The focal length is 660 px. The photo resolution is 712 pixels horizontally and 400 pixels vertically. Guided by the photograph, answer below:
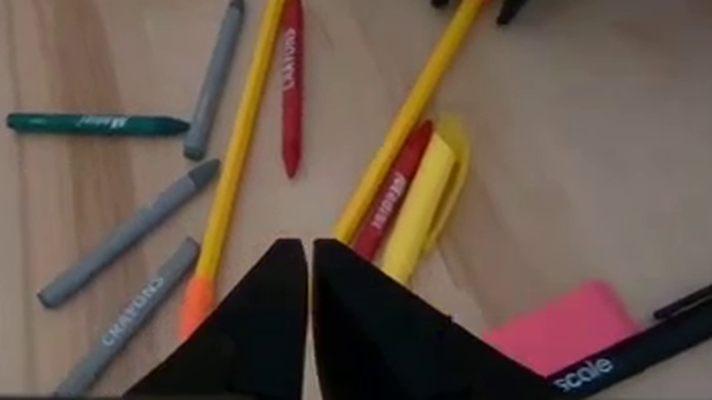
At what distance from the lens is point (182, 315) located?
23.5 centimetres

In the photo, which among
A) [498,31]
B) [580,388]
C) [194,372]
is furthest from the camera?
[498,31]

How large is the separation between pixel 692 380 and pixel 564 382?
39 millimetres

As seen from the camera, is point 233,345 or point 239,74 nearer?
point 233,345

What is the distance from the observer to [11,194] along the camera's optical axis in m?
0.270

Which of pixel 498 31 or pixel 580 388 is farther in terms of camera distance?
pixel 498 31

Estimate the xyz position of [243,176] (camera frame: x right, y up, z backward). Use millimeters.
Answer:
(-46, 9, -264)

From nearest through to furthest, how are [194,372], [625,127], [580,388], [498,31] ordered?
1. [194,372]
2. [580,388]
3. [625,127]
4. [498,31]

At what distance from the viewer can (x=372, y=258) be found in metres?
0.243

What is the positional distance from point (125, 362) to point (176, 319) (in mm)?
24

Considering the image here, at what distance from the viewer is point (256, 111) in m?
0.273

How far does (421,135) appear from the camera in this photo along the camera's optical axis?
0.259 meters

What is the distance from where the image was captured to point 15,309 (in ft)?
0.810

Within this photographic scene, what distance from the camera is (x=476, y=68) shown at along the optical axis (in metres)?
0.277

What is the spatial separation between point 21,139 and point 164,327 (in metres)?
0.118

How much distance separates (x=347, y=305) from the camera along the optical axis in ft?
0.272

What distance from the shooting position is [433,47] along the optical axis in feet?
0.929

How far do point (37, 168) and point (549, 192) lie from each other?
210 mm

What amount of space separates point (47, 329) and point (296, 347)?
0.684 ft

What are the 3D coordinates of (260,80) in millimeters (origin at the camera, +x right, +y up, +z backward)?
(-41, 51, -277)

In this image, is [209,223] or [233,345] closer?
[233,345]

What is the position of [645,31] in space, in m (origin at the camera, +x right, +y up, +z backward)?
(0.113, 0.067, -0.278)

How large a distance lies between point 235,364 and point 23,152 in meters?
0.257
